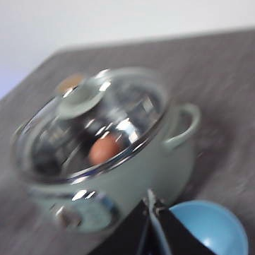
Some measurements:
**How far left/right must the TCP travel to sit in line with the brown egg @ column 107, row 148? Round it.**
6 cm left, approximately.

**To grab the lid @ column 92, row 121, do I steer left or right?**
That's left.

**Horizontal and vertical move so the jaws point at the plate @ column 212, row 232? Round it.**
Shift it 8 cm right and 17 cm down.

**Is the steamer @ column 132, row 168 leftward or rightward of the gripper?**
Confirmed: left.

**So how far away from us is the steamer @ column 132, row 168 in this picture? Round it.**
37 cm, roughly.

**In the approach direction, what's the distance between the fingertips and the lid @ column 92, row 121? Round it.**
39 cm.

